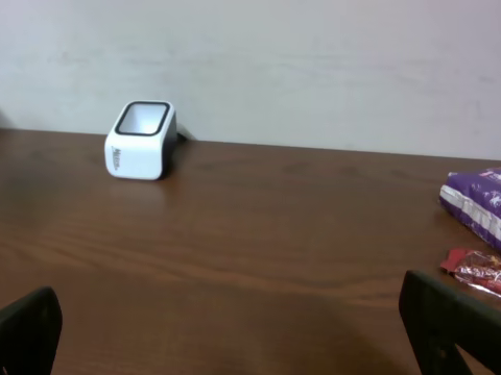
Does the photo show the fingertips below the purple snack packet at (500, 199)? yes
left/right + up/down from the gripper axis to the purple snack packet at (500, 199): 29.8 centimeters to the right / 9.1 centimeters down
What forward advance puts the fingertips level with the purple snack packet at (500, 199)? about 25.1 centimeters
